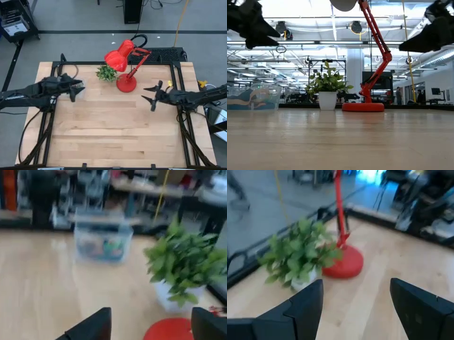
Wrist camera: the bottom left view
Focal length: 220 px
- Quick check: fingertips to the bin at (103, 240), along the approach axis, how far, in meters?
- Roughly 0.413 meters ahead of the tips.
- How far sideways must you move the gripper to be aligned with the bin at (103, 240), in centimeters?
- Something like 7.4 centimeters left.
